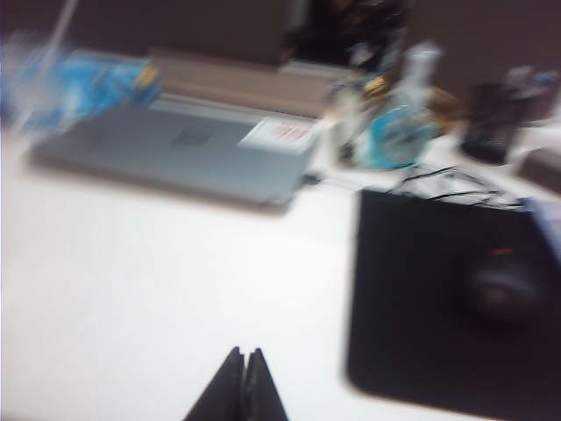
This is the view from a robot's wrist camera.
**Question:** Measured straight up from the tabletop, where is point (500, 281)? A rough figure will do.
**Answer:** 32 mm

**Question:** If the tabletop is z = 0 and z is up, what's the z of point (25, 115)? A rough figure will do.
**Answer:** 33 mm

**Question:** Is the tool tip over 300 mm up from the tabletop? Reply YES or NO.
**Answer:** NO

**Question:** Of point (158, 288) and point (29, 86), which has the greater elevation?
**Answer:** Point (29, 86)

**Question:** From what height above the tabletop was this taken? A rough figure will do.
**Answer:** 232 mm

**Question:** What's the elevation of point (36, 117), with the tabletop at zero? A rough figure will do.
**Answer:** 31 mm

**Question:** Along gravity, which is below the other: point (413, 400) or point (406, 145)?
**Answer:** Point (413, 400)

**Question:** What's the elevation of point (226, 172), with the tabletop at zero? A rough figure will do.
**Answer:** 23 mm

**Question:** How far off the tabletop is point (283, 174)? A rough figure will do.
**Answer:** 23 mm

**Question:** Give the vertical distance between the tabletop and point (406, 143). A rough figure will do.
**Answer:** 40 mm

